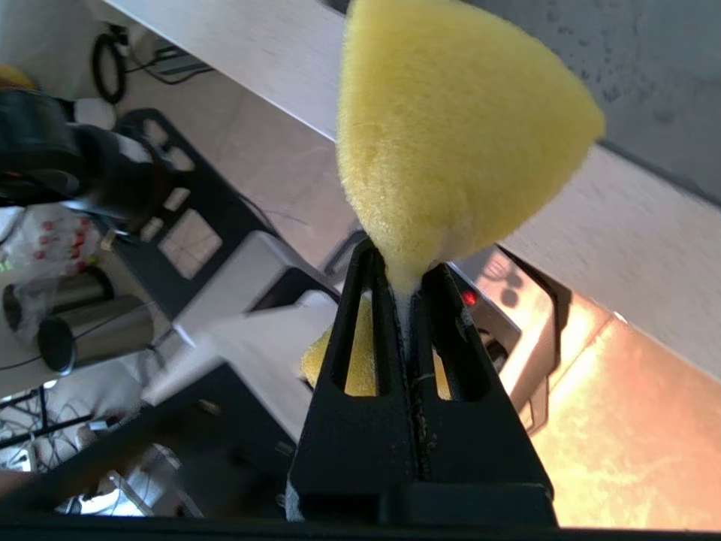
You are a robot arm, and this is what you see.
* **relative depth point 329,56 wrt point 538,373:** -59.0 centimeters
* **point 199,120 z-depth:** 155.1 centimeters
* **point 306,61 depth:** 44.2 centimeters
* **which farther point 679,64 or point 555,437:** Point 555,437
